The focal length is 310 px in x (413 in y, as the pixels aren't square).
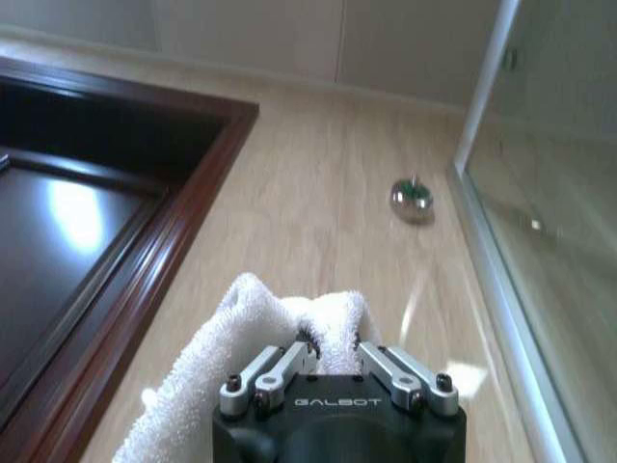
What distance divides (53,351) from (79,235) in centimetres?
23.3

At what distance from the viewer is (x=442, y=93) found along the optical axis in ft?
3.260

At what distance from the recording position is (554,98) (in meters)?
0.502

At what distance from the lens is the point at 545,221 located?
49.8cm

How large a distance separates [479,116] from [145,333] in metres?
0.703

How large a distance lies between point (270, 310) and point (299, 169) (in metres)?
0.553

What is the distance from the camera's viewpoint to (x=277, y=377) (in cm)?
13.6

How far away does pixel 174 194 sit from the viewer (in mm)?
791

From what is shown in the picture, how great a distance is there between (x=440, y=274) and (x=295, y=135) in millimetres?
461

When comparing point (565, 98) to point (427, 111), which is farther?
point (427, 111)

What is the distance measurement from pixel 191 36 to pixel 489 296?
102.8 centimetres

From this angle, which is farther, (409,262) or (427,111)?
(427,111)

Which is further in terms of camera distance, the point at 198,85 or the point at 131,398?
the point at 198,85

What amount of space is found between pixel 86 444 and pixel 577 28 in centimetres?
75.7

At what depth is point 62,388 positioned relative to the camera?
0.356 meters

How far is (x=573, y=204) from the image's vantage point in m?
0.445

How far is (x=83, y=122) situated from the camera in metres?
0.860

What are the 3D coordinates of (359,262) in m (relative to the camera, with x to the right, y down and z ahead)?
(0.086, 0.037, 0.557)

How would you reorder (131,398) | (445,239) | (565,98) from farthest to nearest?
1. (445,239)
2. (565,98)
3. (131,398)

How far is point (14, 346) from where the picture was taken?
519mm

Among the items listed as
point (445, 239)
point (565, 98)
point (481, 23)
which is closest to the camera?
point (565, 98)

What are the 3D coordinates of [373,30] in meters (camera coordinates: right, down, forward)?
(0.190, -0.465, 0.945)

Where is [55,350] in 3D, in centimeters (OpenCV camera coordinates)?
(-41.7, 14.2, 50.8)
